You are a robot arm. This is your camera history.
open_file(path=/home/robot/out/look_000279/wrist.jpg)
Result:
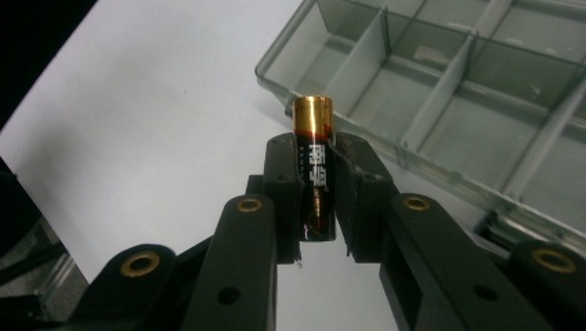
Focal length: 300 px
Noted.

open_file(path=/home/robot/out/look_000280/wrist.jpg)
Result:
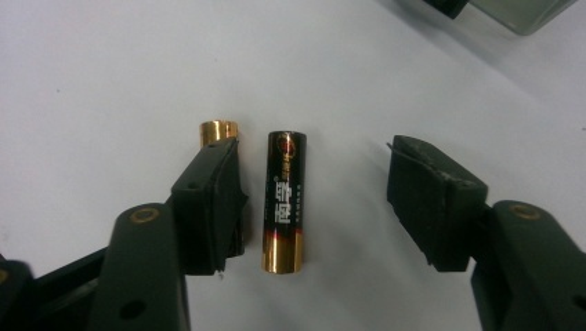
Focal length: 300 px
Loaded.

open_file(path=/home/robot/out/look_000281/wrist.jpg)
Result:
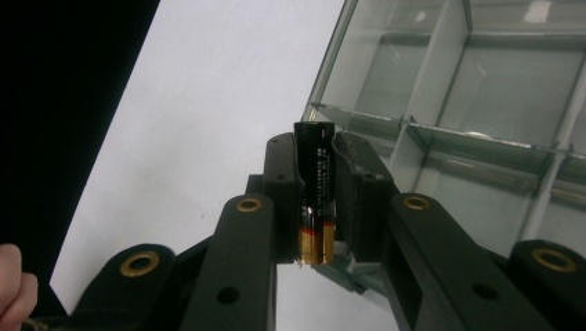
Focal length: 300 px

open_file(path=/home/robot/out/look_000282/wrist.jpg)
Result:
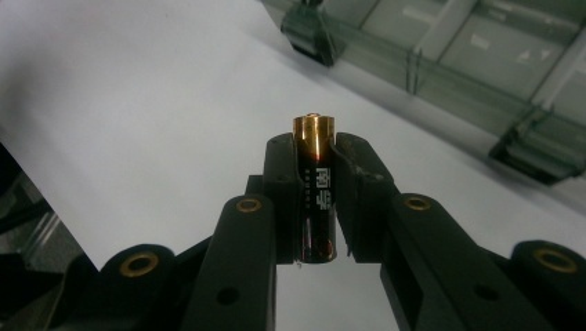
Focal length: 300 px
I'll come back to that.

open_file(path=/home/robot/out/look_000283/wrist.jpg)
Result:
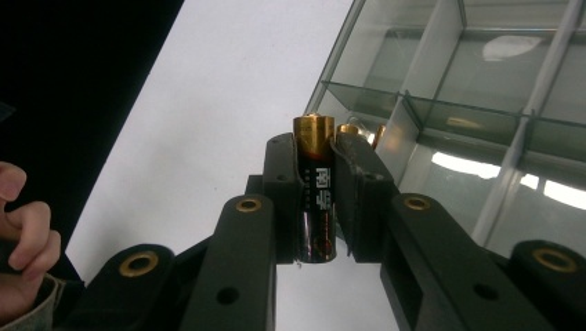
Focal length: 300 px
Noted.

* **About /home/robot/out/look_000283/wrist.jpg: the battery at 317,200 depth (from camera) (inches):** 3.7
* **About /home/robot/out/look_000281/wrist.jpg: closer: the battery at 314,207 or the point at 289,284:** battery at 314,207
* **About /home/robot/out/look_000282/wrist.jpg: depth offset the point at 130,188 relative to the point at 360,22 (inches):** 1.2
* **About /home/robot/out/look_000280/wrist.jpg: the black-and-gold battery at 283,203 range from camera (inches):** 4.1
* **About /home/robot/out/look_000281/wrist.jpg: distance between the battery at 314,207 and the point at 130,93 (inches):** 13.2
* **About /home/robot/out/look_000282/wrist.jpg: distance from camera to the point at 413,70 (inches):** 5.0
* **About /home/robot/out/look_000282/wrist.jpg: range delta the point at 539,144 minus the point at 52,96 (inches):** -5.5
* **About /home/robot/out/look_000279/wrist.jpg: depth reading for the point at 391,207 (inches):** 2.8
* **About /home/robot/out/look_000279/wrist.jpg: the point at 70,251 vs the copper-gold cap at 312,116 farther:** point at 70,251
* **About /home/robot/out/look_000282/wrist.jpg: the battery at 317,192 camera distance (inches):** 3.8
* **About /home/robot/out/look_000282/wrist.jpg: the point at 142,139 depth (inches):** 8.1
